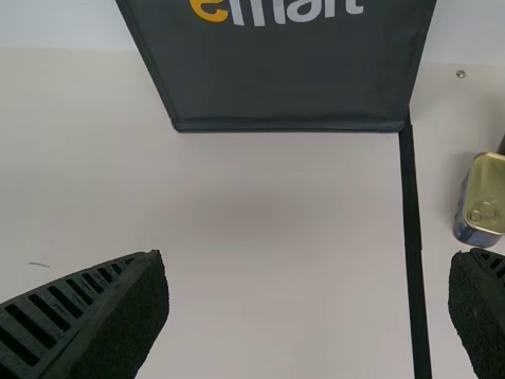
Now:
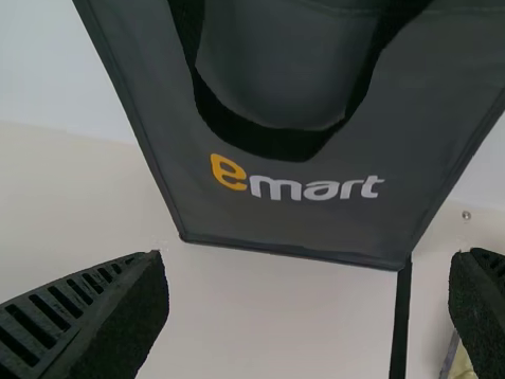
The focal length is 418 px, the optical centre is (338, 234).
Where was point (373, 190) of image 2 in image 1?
[357, 1]
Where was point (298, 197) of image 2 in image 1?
[281, 19]
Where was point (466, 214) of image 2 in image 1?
[460, 73]
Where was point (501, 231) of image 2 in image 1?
[498, 85]
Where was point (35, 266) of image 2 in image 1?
[31, 173]
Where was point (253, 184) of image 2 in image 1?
[233, 6]
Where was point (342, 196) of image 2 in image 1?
[327, 13]
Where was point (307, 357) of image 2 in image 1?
[319, 219]
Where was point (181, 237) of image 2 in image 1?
[174, 126]
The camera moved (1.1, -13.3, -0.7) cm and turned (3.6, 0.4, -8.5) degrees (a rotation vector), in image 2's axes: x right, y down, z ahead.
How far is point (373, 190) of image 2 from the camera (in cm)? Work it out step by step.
Same point in image 1: (357, 1)
Lens distortion: small
With the camera's turn undone = (357, 1) rotated by (-3.6, -0.4, 8.5) degrees = (385, 39)
Shift in y = 39 − 190 = -151 px
Pixels from centre = 39 − 234 = -195 px
Depth = (focal length × move down − pixels from centre × move ahead) ÷ shift = (418 × (-13.3) − (-195) × (-0.7)) ÷ (-151) = (-5559.4 − 136.5) ÷ (-151) = -5695.9 ÷ (-151) = 37.7 cm
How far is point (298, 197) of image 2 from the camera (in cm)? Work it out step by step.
Same point in image 1: (281, 19)
Lens distortion: small
With the camera's turn undone = (281, 19) rotated by (-3.6, -0.4, 8.5) degrees = (309, 45)
Shift in y = 45 − 197 = -152 px
Pixels from centre = 45 − 234 = -189 px
Depth = (focal length × move down − pixels from centre × move ahead) ÷ shift = (418 × (-13.3) − (-189) × (-0.7)) ÷ (-152) = (-5559.4 − 132.3) ÷ (-152) = -5691.7 ÷ (-152) = 37.4 cm
